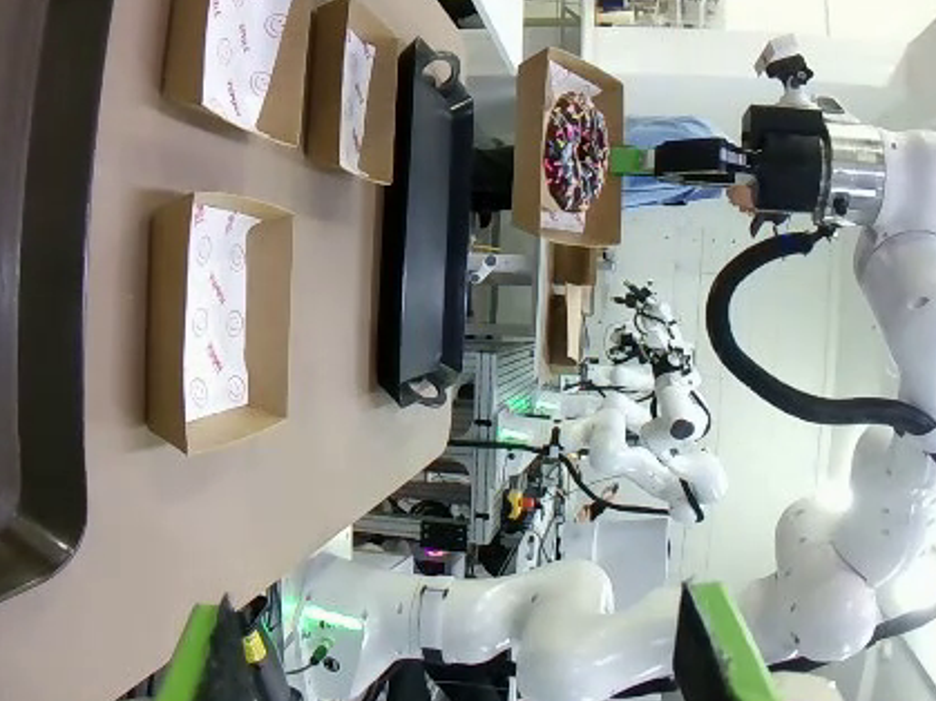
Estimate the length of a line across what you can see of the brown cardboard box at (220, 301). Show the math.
Physical size ≈ 15.7 cm
Edges: (217, 448), (223, 196)
Apparent size = √((223 - 217)² + (448 - 196)²) = 252 px
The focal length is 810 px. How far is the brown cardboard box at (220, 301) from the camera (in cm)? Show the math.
Distance from the camera = focal length × physical size / apparent size = 810 × 15.7 / 252 = 50.5 cm
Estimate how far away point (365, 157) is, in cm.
73.3
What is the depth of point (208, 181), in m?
0.490
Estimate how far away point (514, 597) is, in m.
1.001
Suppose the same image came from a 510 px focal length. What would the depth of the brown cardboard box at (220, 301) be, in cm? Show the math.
Distance from the camera = focal length × physical size / apparent size = 510 × 15.7 / 252 = 31.8 cm
